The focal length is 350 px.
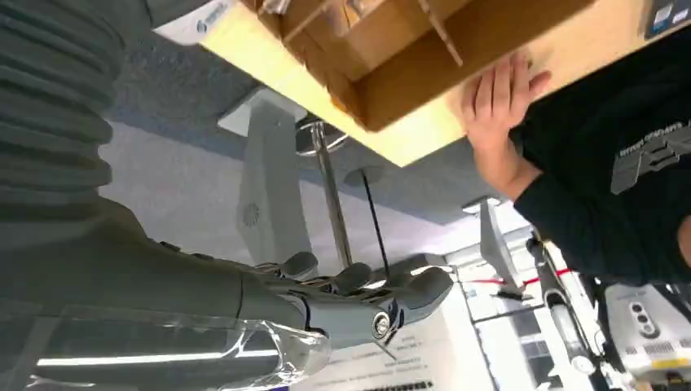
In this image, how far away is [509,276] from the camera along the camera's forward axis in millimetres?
3157

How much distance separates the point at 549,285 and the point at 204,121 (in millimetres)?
1778

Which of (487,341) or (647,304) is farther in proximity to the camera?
(487,341)

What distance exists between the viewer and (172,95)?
1419 millimetres

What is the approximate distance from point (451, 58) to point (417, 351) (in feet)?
16.134

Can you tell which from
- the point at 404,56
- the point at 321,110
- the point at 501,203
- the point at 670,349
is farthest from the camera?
the point at 501,203

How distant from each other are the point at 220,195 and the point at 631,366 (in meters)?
2.240

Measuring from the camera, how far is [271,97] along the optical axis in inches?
58.28

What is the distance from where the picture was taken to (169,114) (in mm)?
1513

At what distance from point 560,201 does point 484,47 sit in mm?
505

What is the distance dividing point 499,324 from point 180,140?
473.9cm

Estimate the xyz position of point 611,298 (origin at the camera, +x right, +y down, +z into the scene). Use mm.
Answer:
(1081, 410, 1421)

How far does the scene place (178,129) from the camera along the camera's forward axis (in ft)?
5.299

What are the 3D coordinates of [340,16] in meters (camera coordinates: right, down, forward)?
(-0.005, -0.148, 0.286)

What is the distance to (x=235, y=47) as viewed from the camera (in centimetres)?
36.4

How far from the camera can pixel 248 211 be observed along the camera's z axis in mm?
1369

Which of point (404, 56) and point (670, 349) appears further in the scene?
point (670, 349)

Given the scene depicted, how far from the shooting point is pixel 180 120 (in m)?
1.564

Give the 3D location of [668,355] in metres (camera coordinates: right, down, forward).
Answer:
(1.187, 0.581, 1.289)

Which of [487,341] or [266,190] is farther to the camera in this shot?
[487,341]

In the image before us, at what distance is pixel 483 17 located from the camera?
27.6cm

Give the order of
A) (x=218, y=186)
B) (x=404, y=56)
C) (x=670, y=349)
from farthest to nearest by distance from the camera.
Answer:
(x=218, y=186)
(x=670, y=349)
(x=404, y=56)

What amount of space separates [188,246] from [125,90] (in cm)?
190.3
